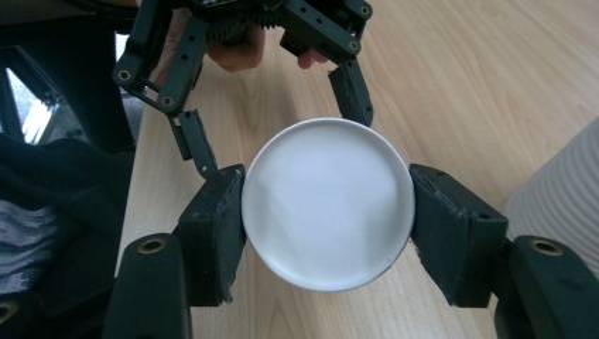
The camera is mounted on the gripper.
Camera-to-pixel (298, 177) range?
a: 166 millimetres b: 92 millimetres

b

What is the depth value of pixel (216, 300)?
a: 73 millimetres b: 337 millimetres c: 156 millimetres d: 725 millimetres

a

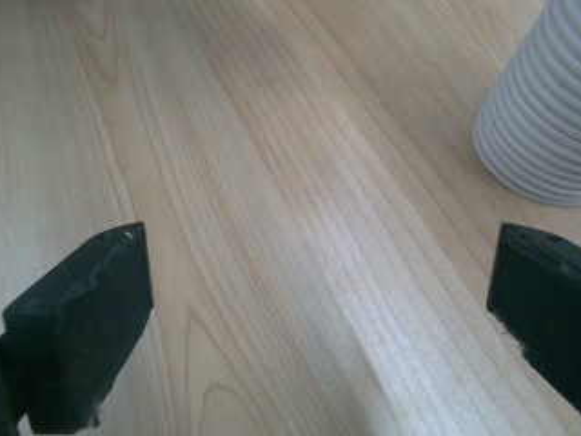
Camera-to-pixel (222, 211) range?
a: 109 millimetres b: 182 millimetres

b

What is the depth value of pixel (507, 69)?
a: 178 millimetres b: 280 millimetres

a

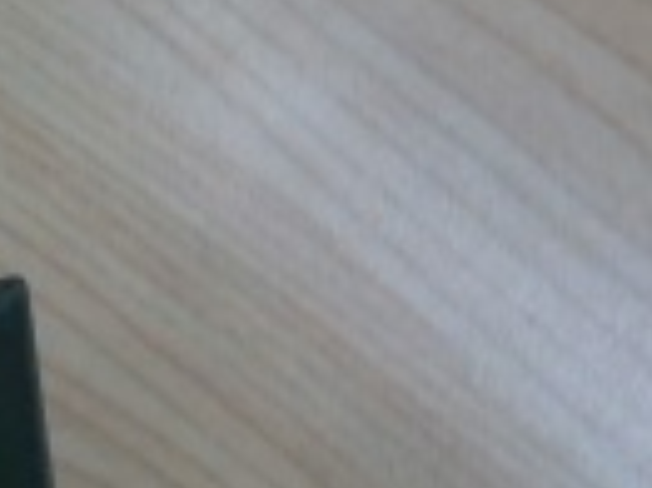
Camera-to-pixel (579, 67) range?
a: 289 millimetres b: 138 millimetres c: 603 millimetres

b

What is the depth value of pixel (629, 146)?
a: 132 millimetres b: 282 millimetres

a

